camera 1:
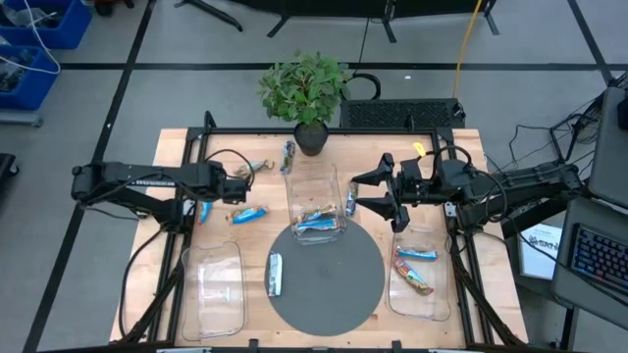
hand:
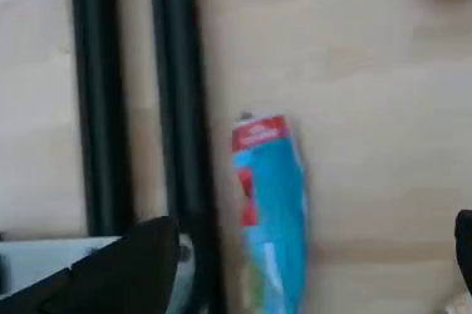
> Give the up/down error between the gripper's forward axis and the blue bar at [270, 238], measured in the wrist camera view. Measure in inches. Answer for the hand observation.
Around 2.3 inches down, I think.
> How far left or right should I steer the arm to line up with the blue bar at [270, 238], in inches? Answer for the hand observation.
That's 0.5 inches left.
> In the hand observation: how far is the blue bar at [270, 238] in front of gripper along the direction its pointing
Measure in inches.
That'd be 3.5 inches.
